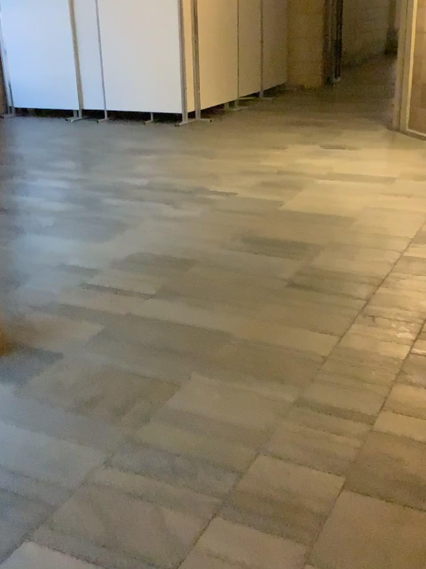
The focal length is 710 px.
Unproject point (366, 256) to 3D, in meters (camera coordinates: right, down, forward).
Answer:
(0.91, -0.17, 4.23)

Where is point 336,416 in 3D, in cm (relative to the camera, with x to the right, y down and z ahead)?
(45, 48, 262)

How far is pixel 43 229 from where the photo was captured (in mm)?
4772

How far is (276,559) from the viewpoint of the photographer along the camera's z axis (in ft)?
6.40

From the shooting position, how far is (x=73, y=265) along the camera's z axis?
4.15 meters

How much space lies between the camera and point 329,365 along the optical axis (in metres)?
2.99

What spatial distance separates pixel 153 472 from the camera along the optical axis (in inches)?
91.7

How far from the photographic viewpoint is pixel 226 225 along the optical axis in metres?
4.79

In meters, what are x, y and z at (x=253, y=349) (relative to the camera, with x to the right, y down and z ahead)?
(0.18, 0.29, 3.14)

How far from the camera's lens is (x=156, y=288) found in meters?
3.80

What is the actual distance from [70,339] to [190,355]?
587mm

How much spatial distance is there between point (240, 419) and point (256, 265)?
1.62 m

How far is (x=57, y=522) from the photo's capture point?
6.90ft

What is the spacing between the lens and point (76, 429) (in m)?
2.57
